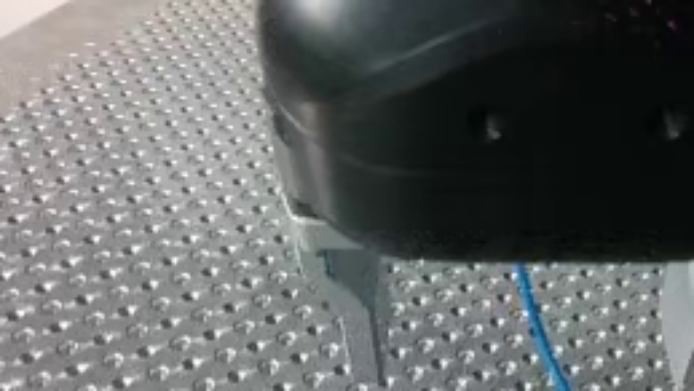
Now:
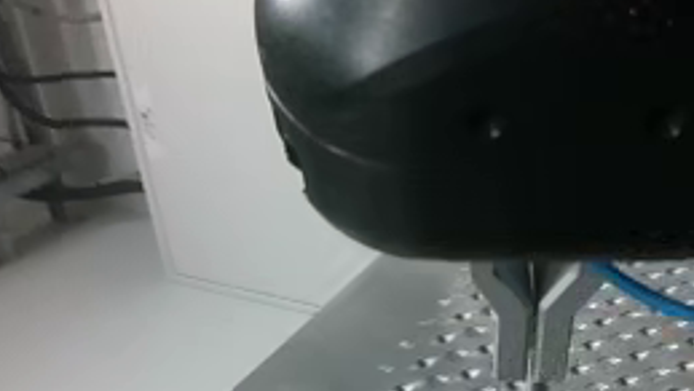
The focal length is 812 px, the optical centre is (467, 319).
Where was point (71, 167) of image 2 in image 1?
out of view
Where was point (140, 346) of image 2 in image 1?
out of view
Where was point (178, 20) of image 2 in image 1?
out of view
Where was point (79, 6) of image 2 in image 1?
out of view
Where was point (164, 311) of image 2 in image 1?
out of view
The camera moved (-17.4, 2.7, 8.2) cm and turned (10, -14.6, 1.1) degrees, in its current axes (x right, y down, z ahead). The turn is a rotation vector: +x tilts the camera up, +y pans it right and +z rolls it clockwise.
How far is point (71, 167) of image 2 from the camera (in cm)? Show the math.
Match in image 1: out of view, so can't triangulate
Estimated depth ≈ 194.6 cm
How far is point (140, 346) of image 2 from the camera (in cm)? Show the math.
Match in image 1: out of view, so can't triangulate
Estimated depth ≈ 156.0 cm
